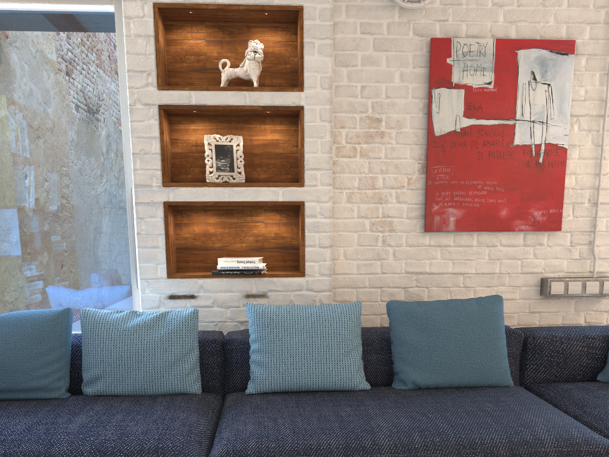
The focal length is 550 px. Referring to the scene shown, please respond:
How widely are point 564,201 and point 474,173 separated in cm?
53

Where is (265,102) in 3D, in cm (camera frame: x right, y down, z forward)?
(-18, -59, 279)

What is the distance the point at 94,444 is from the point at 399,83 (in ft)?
7.34

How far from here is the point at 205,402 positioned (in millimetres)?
2269

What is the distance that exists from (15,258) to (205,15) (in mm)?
1567

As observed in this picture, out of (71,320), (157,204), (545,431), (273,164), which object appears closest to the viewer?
(545,431)

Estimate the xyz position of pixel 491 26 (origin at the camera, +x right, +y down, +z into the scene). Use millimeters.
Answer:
(945, -999, 3031)

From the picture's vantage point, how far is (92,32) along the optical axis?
118 inches

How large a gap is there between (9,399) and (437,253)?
7.16 ft

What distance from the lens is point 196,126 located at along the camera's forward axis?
2936mm

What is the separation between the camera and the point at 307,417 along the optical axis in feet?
6.53

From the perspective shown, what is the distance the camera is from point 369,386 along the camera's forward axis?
236 centimetres

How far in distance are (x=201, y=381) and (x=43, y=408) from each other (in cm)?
66

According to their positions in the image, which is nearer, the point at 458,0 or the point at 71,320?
the point at 71,320

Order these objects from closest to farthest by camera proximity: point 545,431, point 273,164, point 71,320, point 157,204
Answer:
point 545,431 < point 71,320 < point 157,204 < point 273,164

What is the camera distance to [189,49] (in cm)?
294

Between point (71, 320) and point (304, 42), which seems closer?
point (71, 320)

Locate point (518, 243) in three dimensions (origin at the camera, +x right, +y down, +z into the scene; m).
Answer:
(1.16, 0.08, 3.04)

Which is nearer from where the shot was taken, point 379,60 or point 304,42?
point 304,42

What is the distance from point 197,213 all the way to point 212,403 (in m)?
1.05

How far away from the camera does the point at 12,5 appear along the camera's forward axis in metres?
2.95

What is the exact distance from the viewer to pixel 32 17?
299 centimetres

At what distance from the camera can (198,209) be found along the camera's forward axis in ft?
9.62
